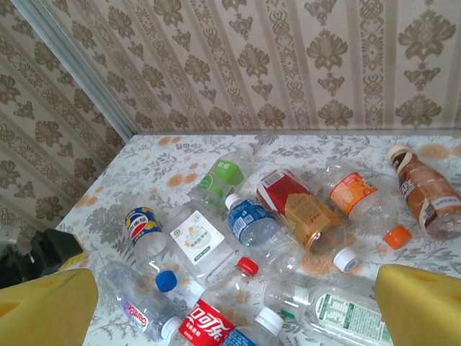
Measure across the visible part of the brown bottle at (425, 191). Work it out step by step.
Real size: about 5.7 cm
Opposite edges: (409, 208), (442, 176)
Apparent size = sqrt((442 - 409)^2 + (208 - 176)^2) = 46 px
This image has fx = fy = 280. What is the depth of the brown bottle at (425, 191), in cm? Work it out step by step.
Distance = focal length * real size / apparent size = 280 * 5.7 / 46 = 34.7 cm
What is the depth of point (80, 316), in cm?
8.5
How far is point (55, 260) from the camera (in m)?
0.359
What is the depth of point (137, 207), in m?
0.541
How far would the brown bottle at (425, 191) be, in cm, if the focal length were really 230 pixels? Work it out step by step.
Distance = focal length * real size / apparent size = 230 * 5.7 / 46 = 28.5 cm
